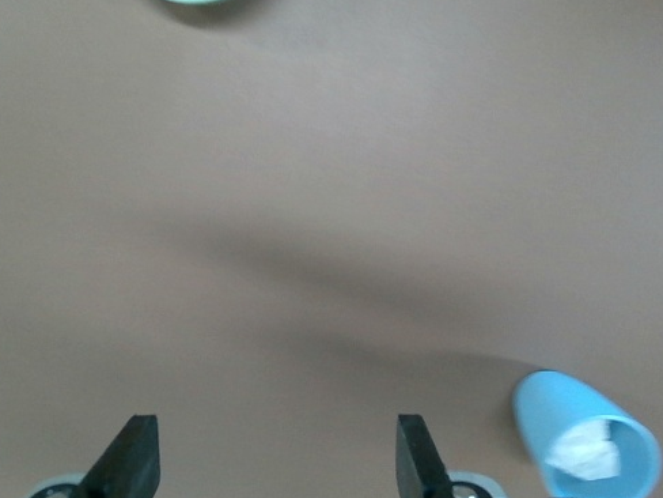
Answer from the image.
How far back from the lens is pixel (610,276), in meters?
0.455
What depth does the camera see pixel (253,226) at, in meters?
0.449
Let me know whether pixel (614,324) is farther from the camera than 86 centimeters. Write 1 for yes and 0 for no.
0
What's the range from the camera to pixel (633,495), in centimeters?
38.5
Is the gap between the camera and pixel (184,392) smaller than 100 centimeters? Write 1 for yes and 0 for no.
1
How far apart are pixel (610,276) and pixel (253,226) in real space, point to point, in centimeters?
30.7
